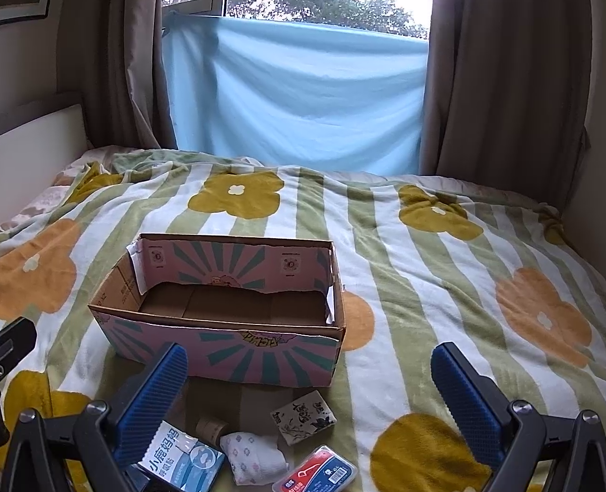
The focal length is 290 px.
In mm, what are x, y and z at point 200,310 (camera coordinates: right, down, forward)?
(-160, 99, 425)

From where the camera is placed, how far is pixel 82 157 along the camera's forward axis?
786mm

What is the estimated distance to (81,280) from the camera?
0.430 meters

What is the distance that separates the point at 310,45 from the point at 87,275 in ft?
3.486

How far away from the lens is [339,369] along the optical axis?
35.7cm

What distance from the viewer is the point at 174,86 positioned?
40.38 inches

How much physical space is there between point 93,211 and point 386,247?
68.4 centimetres

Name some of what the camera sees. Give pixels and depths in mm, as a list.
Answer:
- rolled white sock (254, 458): 233 mm
- tape roll (212, 430): 265 mm
- white-blue carton (183, 463): 222 mm
- red-blue plastic case (315, 479): 218 mm
- patterned small box (304, 418): 284 mm

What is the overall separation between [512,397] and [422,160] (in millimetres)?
965

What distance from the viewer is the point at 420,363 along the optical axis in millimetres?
342

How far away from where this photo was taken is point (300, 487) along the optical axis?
21.1 centimetres

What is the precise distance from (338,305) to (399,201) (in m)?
0.545

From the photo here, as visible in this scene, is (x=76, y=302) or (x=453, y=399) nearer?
(x=453, y=399)

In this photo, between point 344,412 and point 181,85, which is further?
point 181,85

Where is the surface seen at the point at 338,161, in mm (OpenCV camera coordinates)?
(150, -360, 1183)

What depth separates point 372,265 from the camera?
53.4cm

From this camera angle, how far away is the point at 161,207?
2.145ft

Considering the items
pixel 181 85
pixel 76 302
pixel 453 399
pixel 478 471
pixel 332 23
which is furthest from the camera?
pixel 181 85
